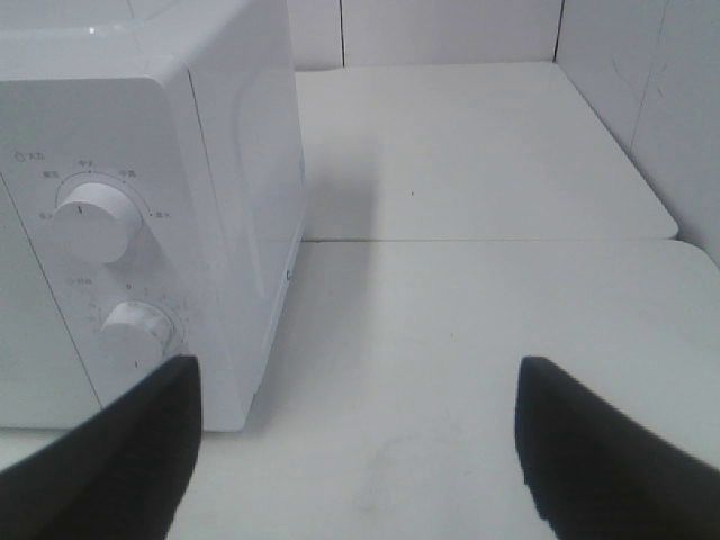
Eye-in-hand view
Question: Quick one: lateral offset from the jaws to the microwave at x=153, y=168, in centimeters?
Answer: 9.7 to the left

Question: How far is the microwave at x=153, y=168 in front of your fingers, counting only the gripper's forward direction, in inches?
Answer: 6.7

